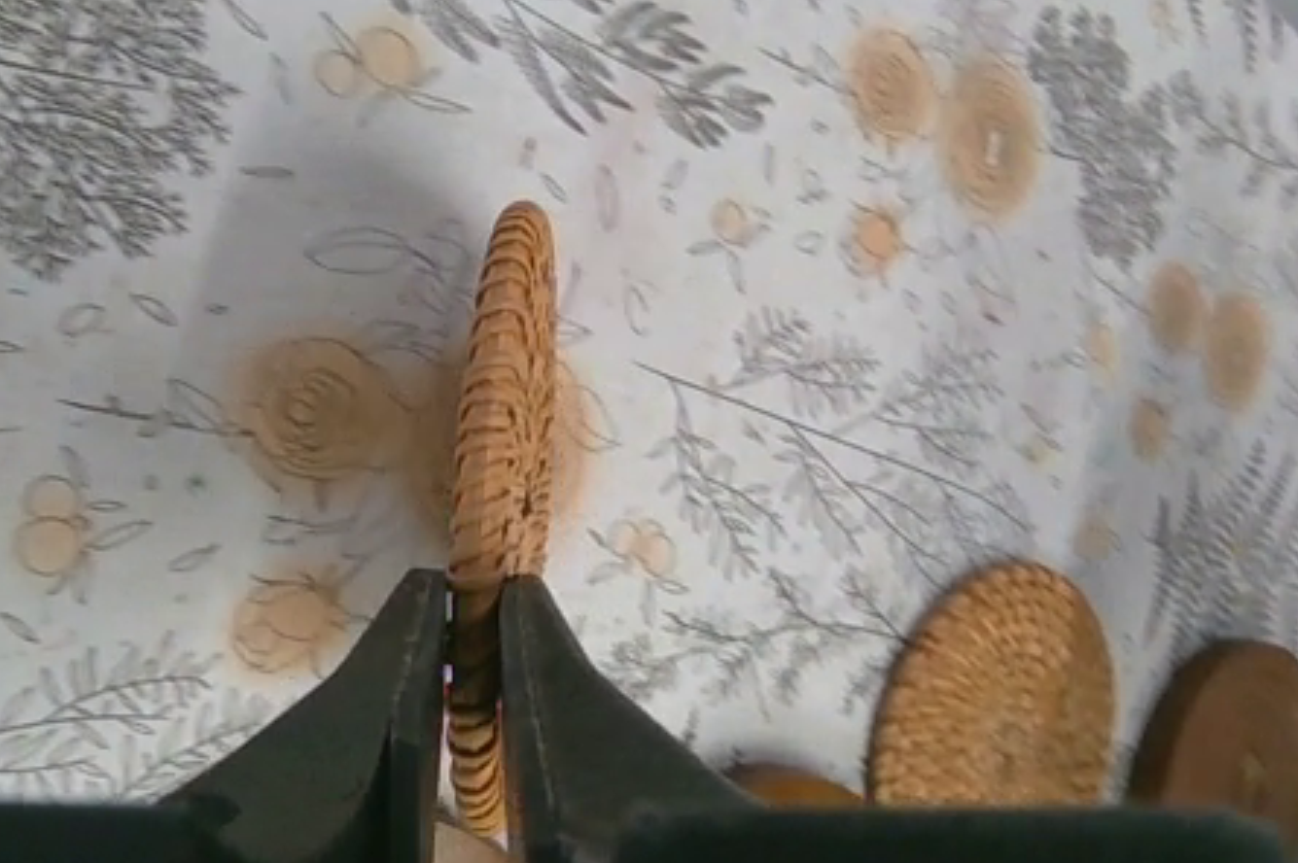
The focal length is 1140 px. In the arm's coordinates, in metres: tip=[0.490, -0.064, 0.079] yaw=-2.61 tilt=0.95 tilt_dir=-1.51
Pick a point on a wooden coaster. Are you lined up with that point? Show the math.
Wooden coaster: pixel (1232, 742)
Going straight down, the gripper lands at: (274, 541)
Offset right in the image ≈ 0.334 m
Offset up in the image ≈ -0.091 m
Image right, in the arm's axes = (cos(yaw), sin(yaw)) = (cos(-2.61), sin(-2.61)) = (-0.862, -0.507)
Image up, in the arm's axes = (-sin(yaw), cos(yaw)) = (0.507, -0.862)
Move = offset right * image right + offset up * image up = 0.334 * (-0.862, -0.507) + (-0.091) * (0.507, -0.862) = (-0.334, -0.091) m
Target = tip + move = (0.490, -0.064) + (-0.334, -0.091) = (0.156, -0.155) m
Length of the move = sqrt((-0.334)^2 + (-0.091)^2) = 0.346 m
Lined up (within 0.02 m)? 0.346 >= 0.02, so no
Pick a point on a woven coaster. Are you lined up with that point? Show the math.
Woven coaster: pixel (500, 465)
Going straight down, the gripper lands at: (274, 541)
Offset right in the image ≈ -0.001 m
Offset up in the image ≈ 0.018 m
Image right, in the arm's axes = (cos(yaw), sin(yaw)) = (cos(-2.61), sin(-2.61)) = (-0.862, -0.507)
Image up, in the arm's axes = (-sin(yaw), cos(yaw)) = (0.507, -0.862)
Move = offset right * image right + offset up * image up = -0.001 * (-0.862, -0.507) + 0.018 * (0.507, -0.862) = (0.010, -0.015) m
Target = tip + move = (0.490, -0.064) + (0.010, -0.015) = (0.500, -0.079) m
Length of the move = sqrt(0.010^2 + (-0.015)^2) = 0.018 m
Lined up (within 0.02 m)? 0.018 < 0.02, so yes
